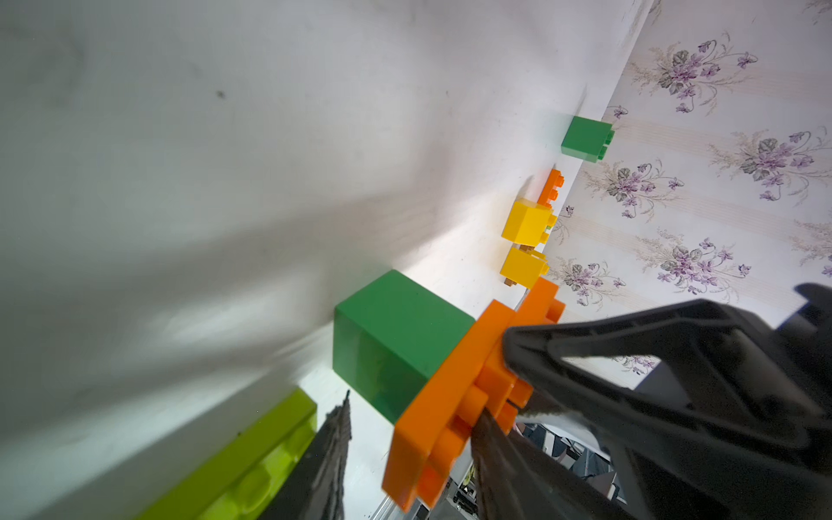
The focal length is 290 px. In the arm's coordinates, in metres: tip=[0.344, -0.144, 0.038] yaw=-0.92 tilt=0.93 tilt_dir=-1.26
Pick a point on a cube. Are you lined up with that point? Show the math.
Cube: at (395, 337)
Where the gripper would land if it went straight down: (370, 385)
Error right in the image ≈ 0.011 m
Error up in the image ≈ 0.018 m
Image right, in the arm's axes = (cos(yaw), sin(yaw)) = (cos(-0.92), sin(-0.92)) = (0.606, -0.796)
Image up, in the arm's axes = (-sin(yaw), cos(yaw)) = (0.796, 0.606)
Move = error right × image right + error up × image up = 0.011 × (0.606, -0.796) + 0.018 × (0.796, 0.606) = (0.021, 0.002) m
Goal = tip + move = (0.344, -0.144) + (0.021, 0.002) = (0.365, -0.142) m
Length of the move = √(0.021² + 0.002²) = 0.021 m
Lined up (within 0.02 m)? 0.021 ≥ 0.02, so no
